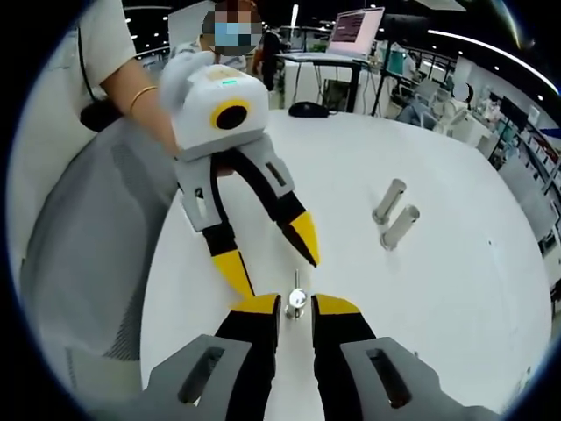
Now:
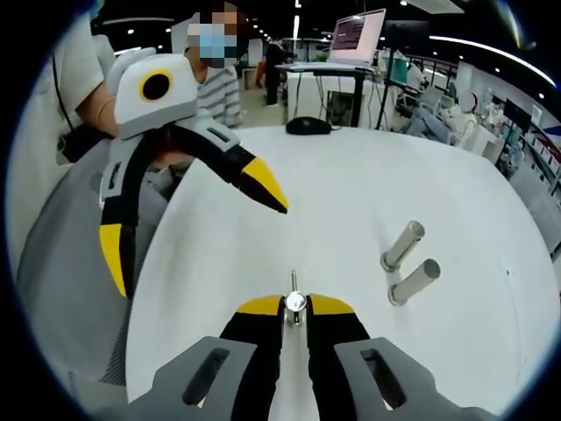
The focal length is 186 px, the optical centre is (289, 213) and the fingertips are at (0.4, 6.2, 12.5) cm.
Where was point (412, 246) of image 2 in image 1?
[397, 199]
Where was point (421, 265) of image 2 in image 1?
[403, 210]
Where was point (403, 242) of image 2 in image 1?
[389, 196]
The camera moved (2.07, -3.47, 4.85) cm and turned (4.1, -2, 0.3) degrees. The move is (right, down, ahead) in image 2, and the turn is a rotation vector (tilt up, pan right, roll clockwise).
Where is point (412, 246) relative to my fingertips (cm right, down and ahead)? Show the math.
Same point in image 1: (397, 199)
Lens distortion: too large to triangulate
Depth by eye ≈ 14.7 cm
Right of the camera ≈ 11.6 cm
Down from the camera ≈ 3.1 cm
From the fingertips = (right, down, depth) − fingertips = (11.6, 3.1, 14.7) − (0.4, 6.2, 12.5) = (11.2, -3.1, 2.2) cm
Between the fingers? no
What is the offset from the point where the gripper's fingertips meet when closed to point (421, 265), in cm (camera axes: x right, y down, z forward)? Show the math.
Same point in image 1: (403, 210)
Lens distortion: too large to triangulate
Depth by eye ≈ 12.0 cm
Right of the camera ≈ 10.7 cm
Down from the camera ≈ 4.2 cm
From the fingertips = (right, down, depth) − fingertips = (10.7, 4.2, 12.0) − (0.4, 6.2, 12.5) = (10.3, -2.0, -0.5) cm
Between the fingers? no
